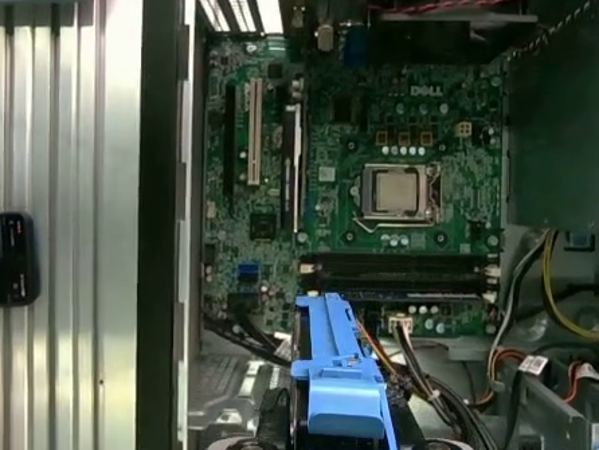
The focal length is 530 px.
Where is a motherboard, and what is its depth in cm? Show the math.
Location: (353, 177)
Edge pixels: (206, 181), (501, 193)
Size in pixels = √((501 − 206)² + (193 − 181)²) = 295 px
Physical size ≈ 24.3 cm
Depth = focal length × physical size / size in pixels = 530 × 24.3 / 295 = 43.7 cm
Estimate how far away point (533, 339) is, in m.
0.437
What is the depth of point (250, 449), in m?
0.109
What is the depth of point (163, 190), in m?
0.282
